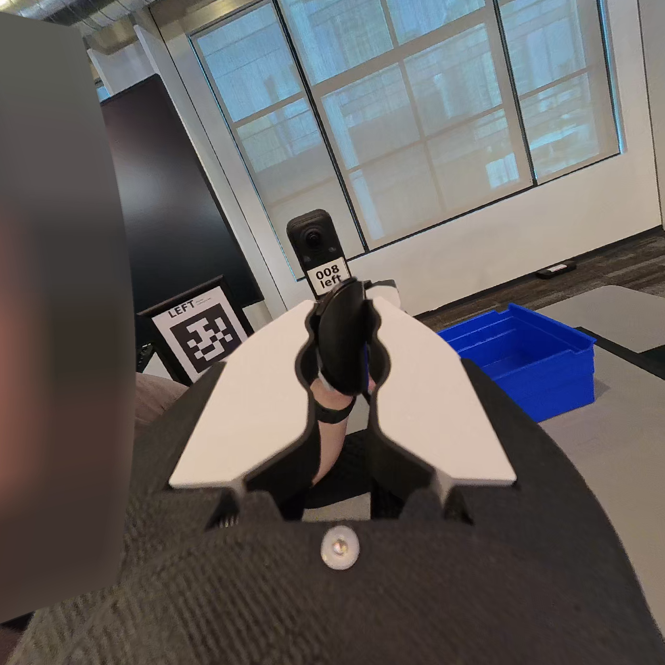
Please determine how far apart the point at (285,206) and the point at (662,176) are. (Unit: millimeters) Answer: 3157 mm.
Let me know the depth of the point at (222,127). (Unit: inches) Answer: 103.3 in.
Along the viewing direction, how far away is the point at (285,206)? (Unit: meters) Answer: 2.863 m.
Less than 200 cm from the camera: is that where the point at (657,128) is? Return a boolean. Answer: False
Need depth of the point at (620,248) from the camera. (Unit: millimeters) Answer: 2701 mm.
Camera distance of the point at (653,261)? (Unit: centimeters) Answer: 227.3 cm.
